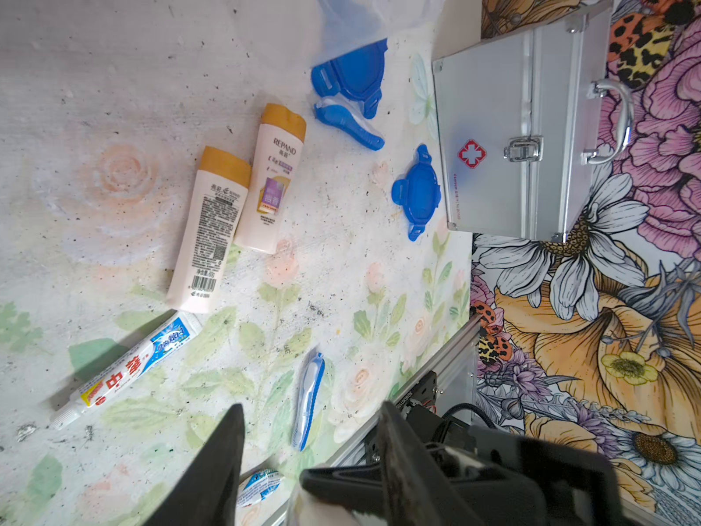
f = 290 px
Prompt: So how much further back is the surface at (472,397) than the surface at (468,101), then in centimetres? Tell me briefly.
Response: Looks like 37.5 centimeters.

Prompt: Tell me the distance from the viewpoint to the surface at (554,140). Use centimetres. Tell me briefly.
Response: That's 38.8 centimeters.

Prompt: What's nearer the camera in this picture, the surface at (269,443) or the surface at (502,56)? Tell me briefly.
Response: The surface at (269,443).

Prompt: Give me the range from the camera to the surface at (419,212). Use centimetres. Tell me briefly.
Response: The surface at (419,212) sits about 45.3 centimeters away.

Prompt: In this picture, how far from the camera is the surface at (557,220) in centimetres? Tell me briefly.
Response: Roughly 43.2 centimeters from the viewpoint.

